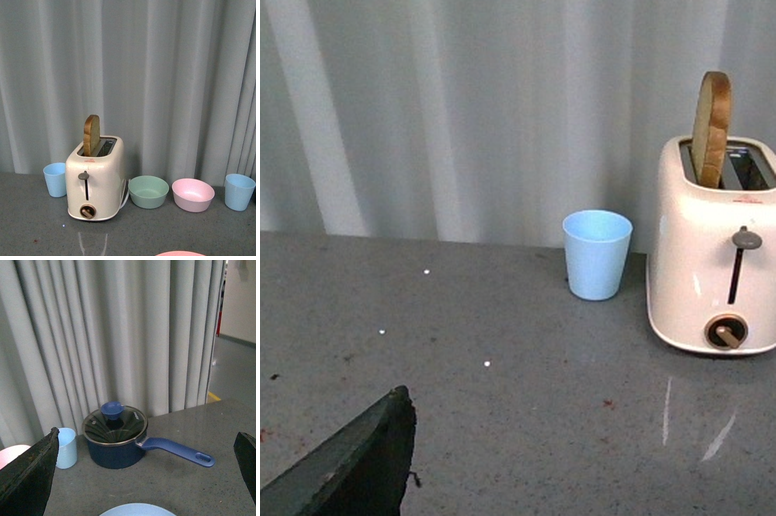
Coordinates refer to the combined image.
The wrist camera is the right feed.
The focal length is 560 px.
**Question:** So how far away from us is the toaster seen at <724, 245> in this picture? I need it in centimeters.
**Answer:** 46.6 centimeters.

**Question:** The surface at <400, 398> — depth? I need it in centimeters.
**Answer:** It's roughly 9.7 centimeters from the lens.

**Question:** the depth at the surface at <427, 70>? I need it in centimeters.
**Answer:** I'd estimate 65.8 centimeters.

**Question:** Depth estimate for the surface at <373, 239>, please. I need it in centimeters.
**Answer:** I'd say 79.5 centimeters.

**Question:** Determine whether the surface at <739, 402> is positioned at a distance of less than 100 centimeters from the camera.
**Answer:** yes

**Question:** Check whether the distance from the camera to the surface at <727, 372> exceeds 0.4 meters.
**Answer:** yes

